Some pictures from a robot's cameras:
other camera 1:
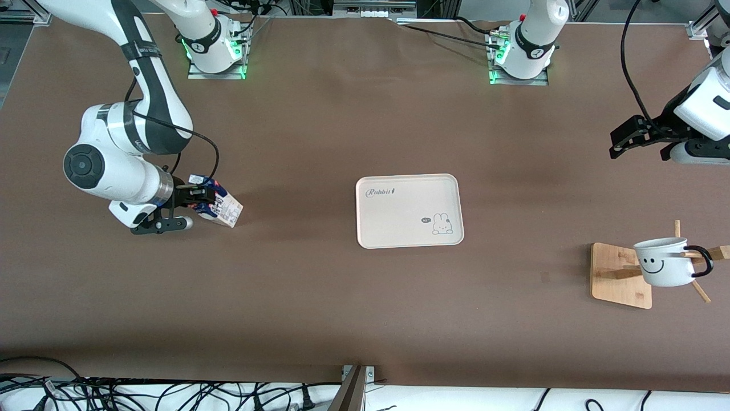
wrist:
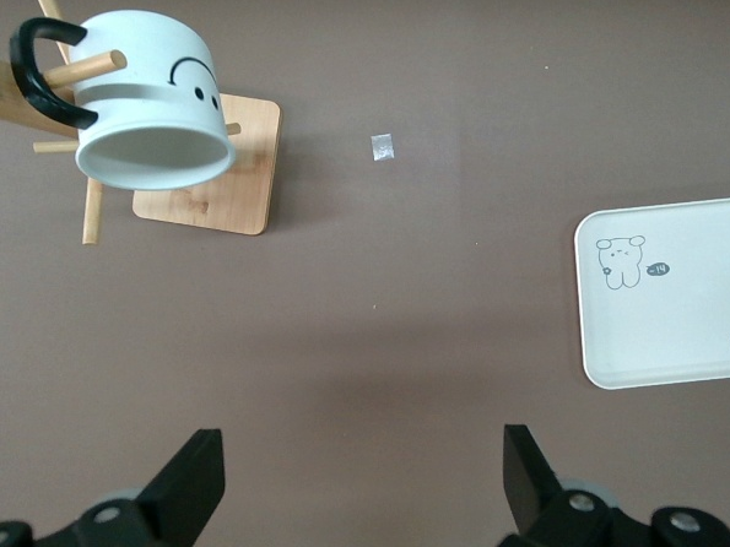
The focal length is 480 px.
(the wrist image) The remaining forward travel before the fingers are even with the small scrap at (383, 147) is 41.7 cm.
